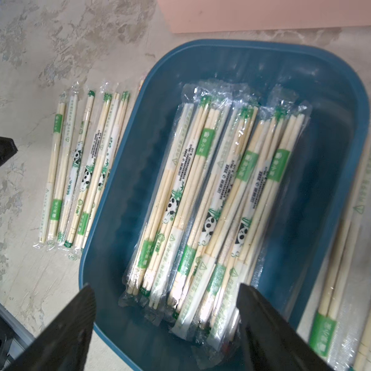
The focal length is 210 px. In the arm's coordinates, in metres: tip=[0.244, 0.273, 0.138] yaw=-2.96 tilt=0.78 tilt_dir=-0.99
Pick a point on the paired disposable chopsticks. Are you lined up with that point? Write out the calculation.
Paired disposable chopsticks: pixel (211, 198)
Where the gripper would land if lowered vertically: (211, 271)
Error right in the picture ≈ 0.004 m
Error up in the picture ≈ 0.063 m
Picture right, in the arm's axes = (cos(yaw), sin(yaw)) = (cos(-2.96), sin(-2.96)) = (-0.984, -0.181)
Picture up, in the arm's axes = (-sin(yaw), cos(yaw)) = (0.181, -0.984)
Move = error right * picture right + error up * picture up = 0.004 * (-0.984, -0.181) + 0.063 * (0.181, -0.984) = (0.007, -0.063) m
Goal = tip + move = (0.244, 0.273) + (0.007, -0.063) = (0.251, 0.210) m
Length of the move = sqrt(0.007^2 + (-0.063)^2) = 0.063 m
Lined up (within 0.02 m)? 0.063 >= 0.02, so no
